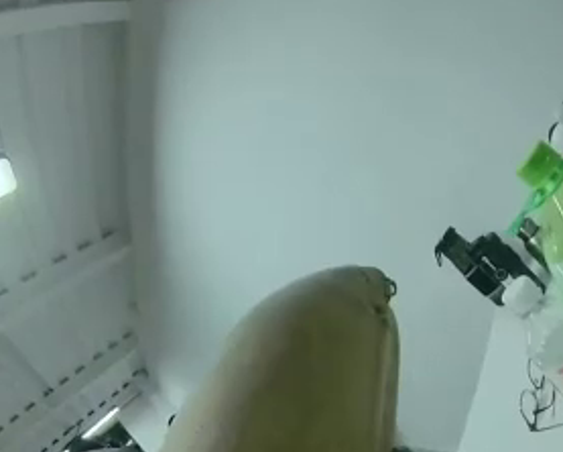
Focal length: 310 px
- how far away is the spot at pixel [344, 383] from the camera in this shot
- Depth: 8 cm.
- How far from the camera would you say the spot at pixel [15, 448] is?
- 228 cm from the camera.
- Guess how far the spot at pixel [11, 420] is from the lens.
- 221 cm or so.
- which one closer to camera, the spot at pixel [216, 432] or the spot at pixel [76, 172]?
- The spot at pixel [216, 432] is in front.
- How far from the spot at pixel [11, 420] is the spot at pixel [421, 424]?
- Best guess: 402 cm.
- Length of the straight line joining the spot at pixel [15, 448] and the spot at pixel [275, 45]?
- About 471 cm apart.
- Please report the distance between the lens and the spot at pixel [275, 45].
- I'd estimate 108 cm.
- what depth is the spot at pixel [421, 424] at
- Maybe 126 cm.
